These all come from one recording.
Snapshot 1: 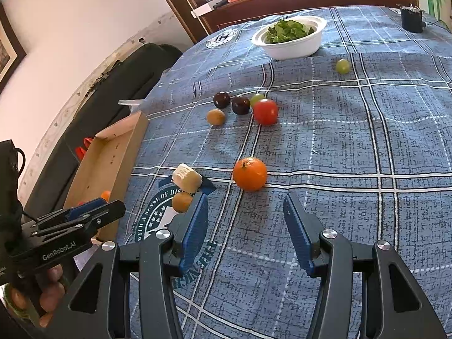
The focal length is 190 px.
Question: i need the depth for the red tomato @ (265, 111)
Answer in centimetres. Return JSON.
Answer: {"answer_cm": 23.4}

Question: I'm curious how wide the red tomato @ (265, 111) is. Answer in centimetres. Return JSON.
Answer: {"answer_cm": 3.2}

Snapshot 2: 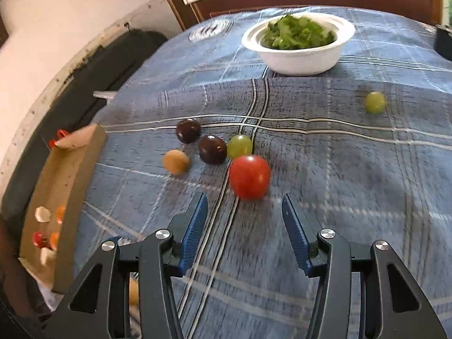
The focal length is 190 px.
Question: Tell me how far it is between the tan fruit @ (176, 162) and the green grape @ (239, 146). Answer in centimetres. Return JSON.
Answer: {"answer_cm": 6.6}

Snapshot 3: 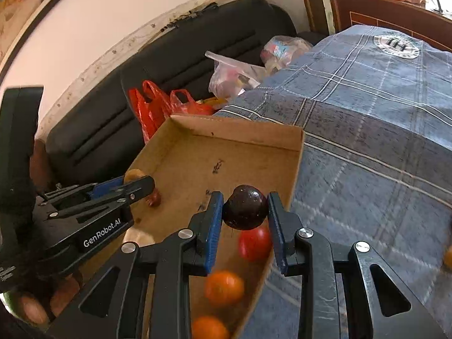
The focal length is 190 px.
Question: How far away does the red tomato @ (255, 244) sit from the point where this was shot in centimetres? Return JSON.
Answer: {"answer_cm": 14.4}

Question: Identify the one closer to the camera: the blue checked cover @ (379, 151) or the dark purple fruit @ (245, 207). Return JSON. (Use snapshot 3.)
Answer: {"answer": "dark purple fruit"}

